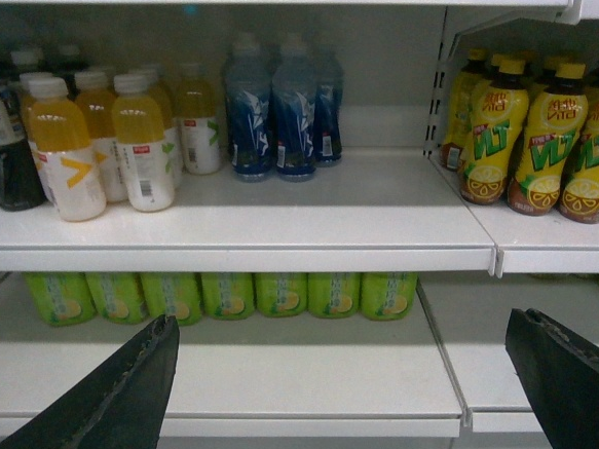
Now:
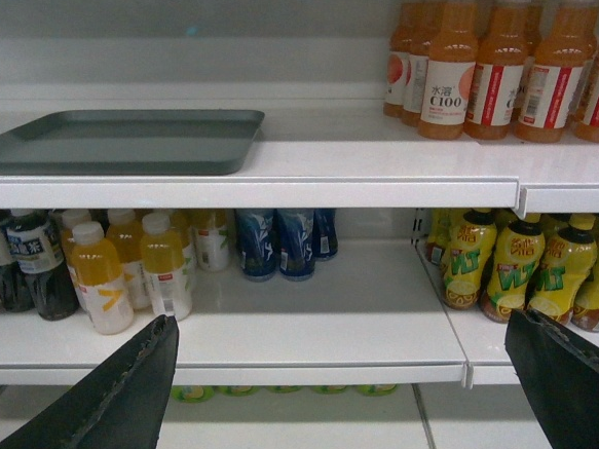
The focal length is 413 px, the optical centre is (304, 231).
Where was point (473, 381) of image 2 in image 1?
[502, 269]
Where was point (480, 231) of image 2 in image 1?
[510, 98]
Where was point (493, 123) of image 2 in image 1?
out of view
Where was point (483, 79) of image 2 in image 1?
out of view
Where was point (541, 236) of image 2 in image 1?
[584, 98]
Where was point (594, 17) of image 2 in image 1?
out of view
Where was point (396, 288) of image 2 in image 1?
[408, 187]
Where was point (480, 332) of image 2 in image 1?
[507, 225]
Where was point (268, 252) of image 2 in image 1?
[263, 145]
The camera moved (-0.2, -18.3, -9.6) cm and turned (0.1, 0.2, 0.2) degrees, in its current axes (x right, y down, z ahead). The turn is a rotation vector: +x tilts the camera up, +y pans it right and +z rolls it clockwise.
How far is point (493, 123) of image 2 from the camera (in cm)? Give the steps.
Match in image 1: out of view, so can't triangulate
Depth ≈ 60.9 cm
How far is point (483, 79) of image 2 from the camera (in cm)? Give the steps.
Match in image 1: out of view, so can't triangulate
Depth ≈ 58.4 cm
